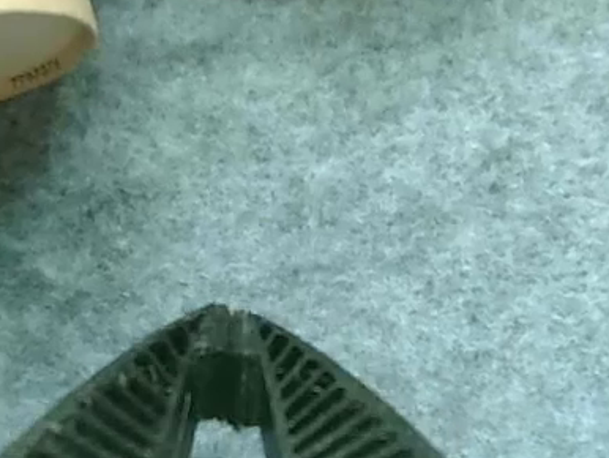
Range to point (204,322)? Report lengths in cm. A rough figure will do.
12 cm
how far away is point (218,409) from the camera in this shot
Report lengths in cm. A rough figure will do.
12 cm
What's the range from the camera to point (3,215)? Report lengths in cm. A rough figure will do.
14 cm
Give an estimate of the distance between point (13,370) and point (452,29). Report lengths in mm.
115 mm
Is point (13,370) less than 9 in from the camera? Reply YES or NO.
YES
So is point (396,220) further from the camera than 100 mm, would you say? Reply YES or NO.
YES
